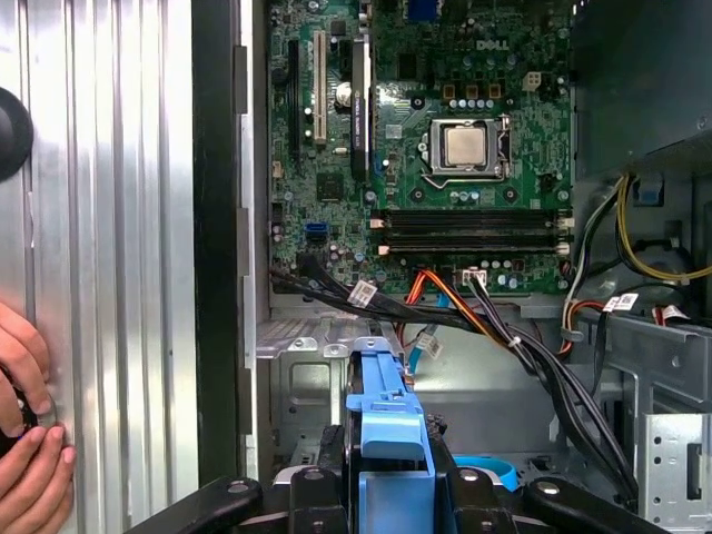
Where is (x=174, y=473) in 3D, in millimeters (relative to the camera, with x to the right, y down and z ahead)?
(-160, 177, 382)

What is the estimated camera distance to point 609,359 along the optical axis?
302mm

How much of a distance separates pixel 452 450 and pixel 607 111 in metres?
0.295

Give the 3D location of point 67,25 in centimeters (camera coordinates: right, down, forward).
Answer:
(-24.7, -21.1, 37.2)

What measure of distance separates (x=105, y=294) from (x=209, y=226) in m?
0.237

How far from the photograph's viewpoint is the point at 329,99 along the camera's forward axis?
34.8cm

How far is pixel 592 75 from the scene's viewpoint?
33.9 centimetres

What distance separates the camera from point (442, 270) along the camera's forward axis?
0.345 metres

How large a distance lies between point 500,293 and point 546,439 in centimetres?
13.8

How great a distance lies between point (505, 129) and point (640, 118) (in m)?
0.097

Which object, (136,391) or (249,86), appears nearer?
(249,86)

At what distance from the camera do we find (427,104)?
35.3 centimetres

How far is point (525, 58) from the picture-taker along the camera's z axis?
35.2 centimetres

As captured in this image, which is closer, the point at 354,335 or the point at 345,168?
the point at 354,335

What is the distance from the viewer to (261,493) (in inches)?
4.07

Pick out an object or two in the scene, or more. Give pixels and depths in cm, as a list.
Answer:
- table (112, 223): 37.7 cm

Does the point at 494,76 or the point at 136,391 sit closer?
the point at 494,76

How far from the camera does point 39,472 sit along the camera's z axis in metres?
0.352
